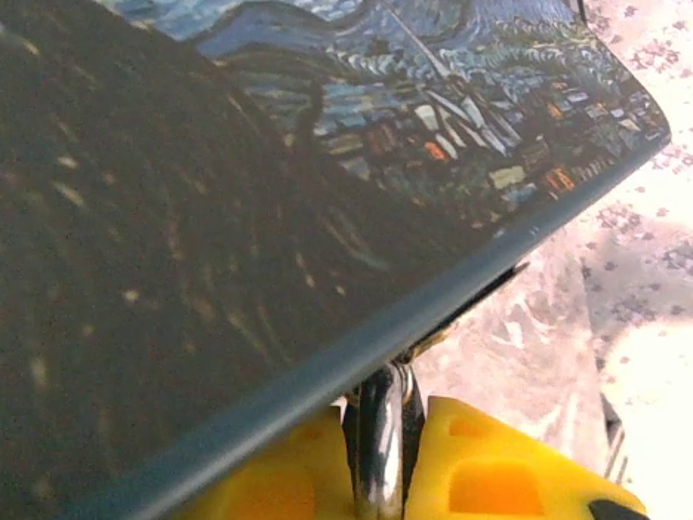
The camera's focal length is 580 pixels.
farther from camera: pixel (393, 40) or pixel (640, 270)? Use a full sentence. In this photo, of pixel (393, 40) and pixel (640, 270), the more distant one is pixel (640, 270).
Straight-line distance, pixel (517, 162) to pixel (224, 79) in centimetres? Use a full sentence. A straight line from pixel (517, 162) to pixel (224, 79) would be 4.4 centimeters long.
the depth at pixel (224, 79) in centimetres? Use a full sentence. Pixel (224, 79) lies at roughly 6.2 centimeters from the camera.
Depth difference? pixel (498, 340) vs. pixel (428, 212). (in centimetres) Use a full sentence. The additional distance from the camera to pixel (498, 340), beyond pixel (428, 212), is 34.4 centimeters.
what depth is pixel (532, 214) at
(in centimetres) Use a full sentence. In camera coordinates, pixel (532, 214) has a depth of 7.9 centimeters.
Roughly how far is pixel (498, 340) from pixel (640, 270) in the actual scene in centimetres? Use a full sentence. Measured in 3D, the distance from pixel (498, 340) to pixel (640, 270) is 35.5 centimeters.
